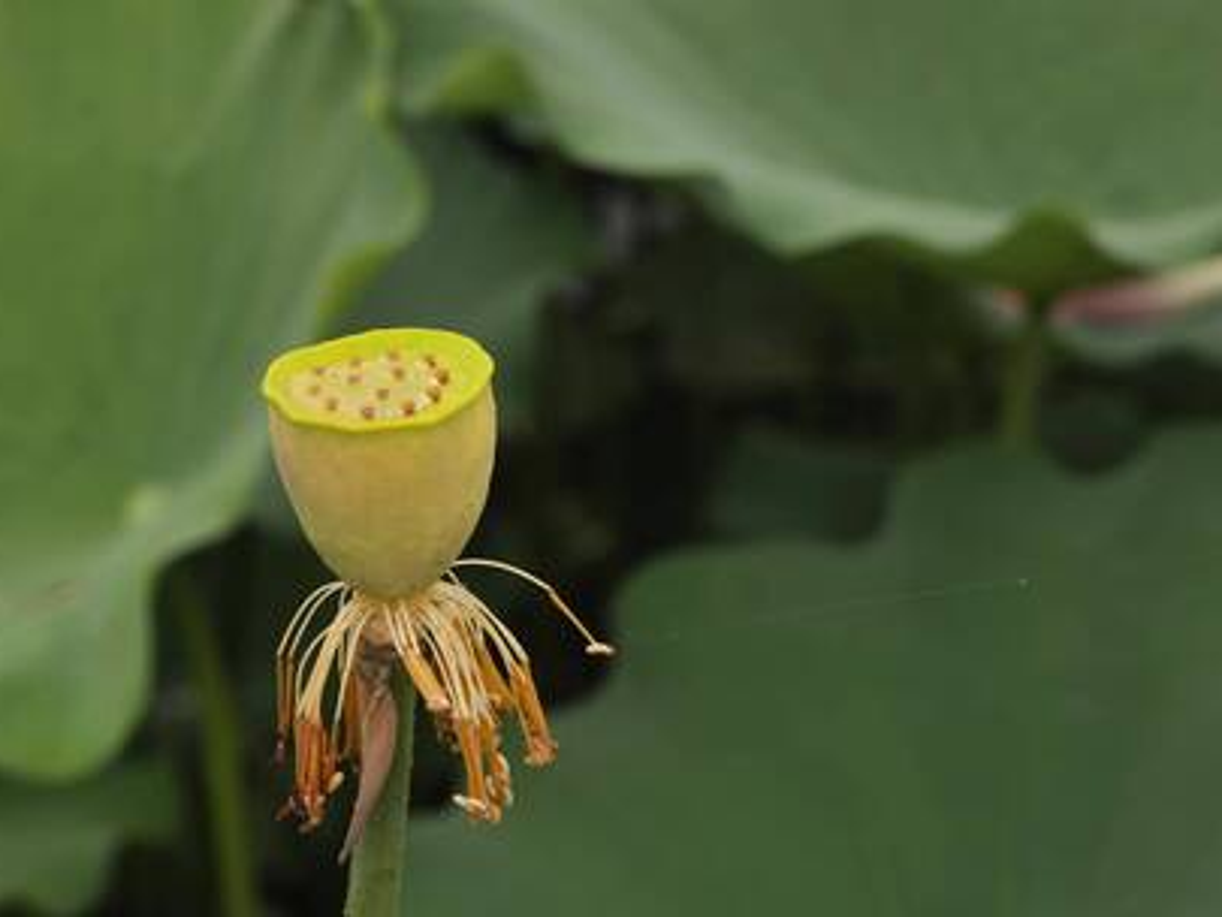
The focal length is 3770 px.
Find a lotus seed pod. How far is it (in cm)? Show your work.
Position in the image: (384, 450)
Opposite edges: (375, 333), (396, 595)
Size in pixels = sqrt((396 - 375)^2 + (595 - 333)^2) = 263 px
True size ≈ 4.6 cm
Distance = focal length * true size / size in pixels = 3770 * 4.6 / 263 = 65.9 cm
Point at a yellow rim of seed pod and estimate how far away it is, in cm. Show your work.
Position in the image: (378, 381)
Opposite edges: (260, 390), (490, 369)
Size in pixels = sqrt((490 - 260)^2 + (390 - 369)^2) = 231 px
True size ≈ 4.0 cm
Distance = focal length * true size / size in pixels = 3770 * 4.0 / 231 = 65.3 cm
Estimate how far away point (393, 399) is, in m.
0.65
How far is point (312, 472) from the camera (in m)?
0.65
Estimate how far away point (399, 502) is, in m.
0.65
